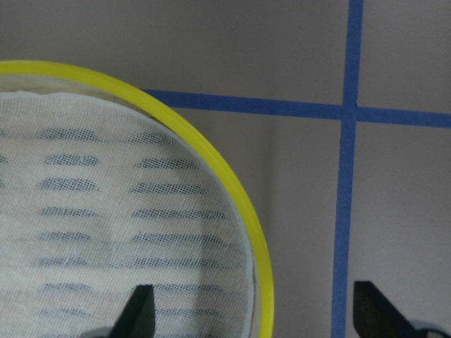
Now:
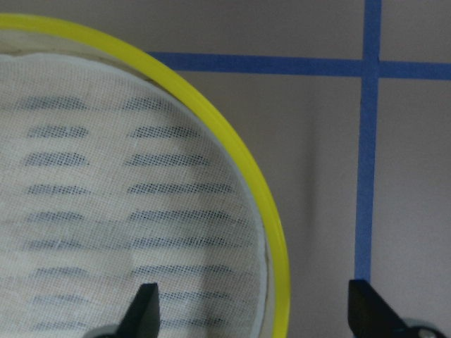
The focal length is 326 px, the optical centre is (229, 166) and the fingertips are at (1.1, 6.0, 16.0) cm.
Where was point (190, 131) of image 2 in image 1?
[190, 164]
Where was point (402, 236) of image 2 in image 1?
[375, 263]
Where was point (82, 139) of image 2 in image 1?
[94, 167]
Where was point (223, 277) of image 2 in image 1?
[214, 296]
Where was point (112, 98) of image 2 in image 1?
[122, 132]
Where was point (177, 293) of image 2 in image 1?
[172, 309]
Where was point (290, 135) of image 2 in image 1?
[277, 169]
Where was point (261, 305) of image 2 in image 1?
[248, 322]
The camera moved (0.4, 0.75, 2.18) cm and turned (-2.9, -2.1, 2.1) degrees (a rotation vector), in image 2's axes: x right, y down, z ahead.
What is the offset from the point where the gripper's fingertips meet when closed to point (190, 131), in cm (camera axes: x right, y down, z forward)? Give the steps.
In image 1: (190, 164)
Lens distortion: small
Without the rotation = (190, 164) rotated by (2.9, 2.1, -2.1) degrees = (202, 149)
Shift in y = 149 - 131 = 18 px
Pixels from centre = 149 - 166 = -17 px
Depth = (focal length · move down - pixels from centre · move ahead) / shift = (326 · 0.75 - (-17) · 2.18) / 18 = (244.5 - (-37.06)) / 18 = 281.56 / 18 = 15.6 cm
Right of the camera = (x - centre x) · depth / focal length = (190 - 229) · 15.6 / 326 = -1.9 cm
Down from the camera = (y - centre y) · depth / focal length = (131 - 166) · 15.6 / 326 = -1.7 cm
From the fingertips = (right, down, depth) - fingertips = (-1.9, -1.7, 15.6) - (1.1, 6.0, 16.0) = (-3.0, -7.7, -0.4) cm
If I closed now, would that point be between the fingertips? no
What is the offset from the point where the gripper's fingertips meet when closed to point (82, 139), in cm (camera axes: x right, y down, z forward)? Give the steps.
In image 1: (94, 167)
Lens distortion: small
Without the rotation = (94, 167) rotated by (2.9, 2.1, -2.1) degrees = (108, 155)
Shift in x = 108 - 82 = 26 px
Pixels from centre = 108 - 229 = -121 px
Depth = (focal length · move right - pixels from centre · move ahead) / shift = (326 · 0.4 - (-121) · 2.18) / 26 = (130.4 - (-263.78)) / 26 = 394.18 / 26 = 15.2 cm
Right of the camera = (x - centre x) · depth / focal length = (82 - 229) · 15.2 / 326 = -6.9 cm
Down from the camera = (y - centre y) · depth / focal length = (139 - 166) · 15.2 / 326 = -1.3 cm
From the fingertips = (right, down, depth) - fingertips = (-6.9, -1.3, 15.2) - (1.1, 6.0, 16.0) = (-8.0, -7.3, -0.8) cm
If I closed now, would that point be between the fingertips? no
